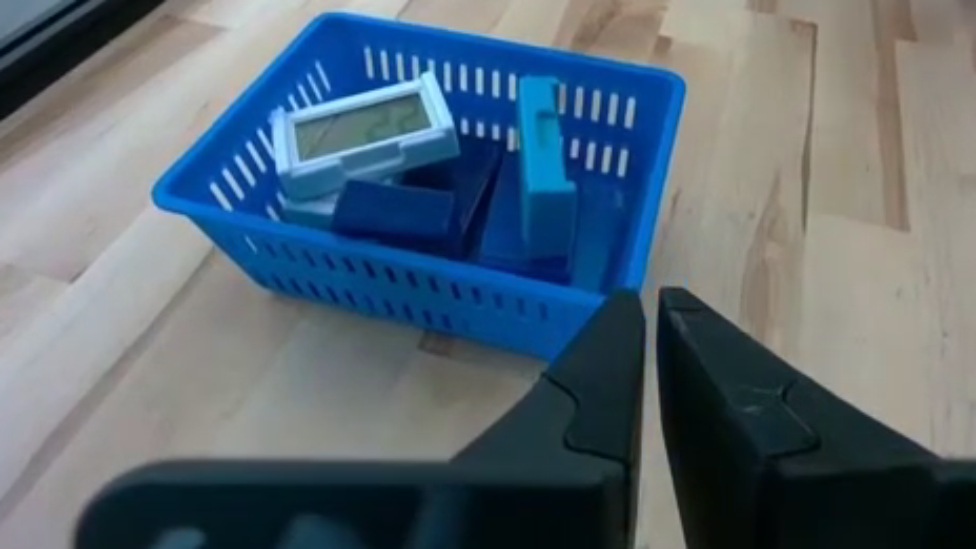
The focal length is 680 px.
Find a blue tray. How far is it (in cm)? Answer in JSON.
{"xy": [356, 53], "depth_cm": 28.4}
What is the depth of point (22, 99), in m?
0.32
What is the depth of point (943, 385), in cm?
24.2
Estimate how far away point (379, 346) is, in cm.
24.1
